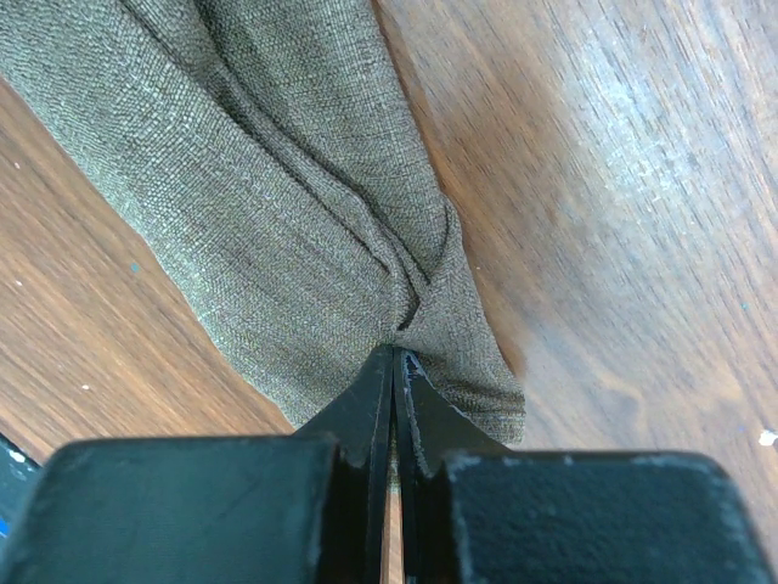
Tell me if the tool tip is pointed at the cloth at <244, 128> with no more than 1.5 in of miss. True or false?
False.
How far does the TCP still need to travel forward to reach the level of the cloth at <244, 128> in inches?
1.1 in.
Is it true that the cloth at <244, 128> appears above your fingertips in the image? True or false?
True.
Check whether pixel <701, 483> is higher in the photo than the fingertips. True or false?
False.
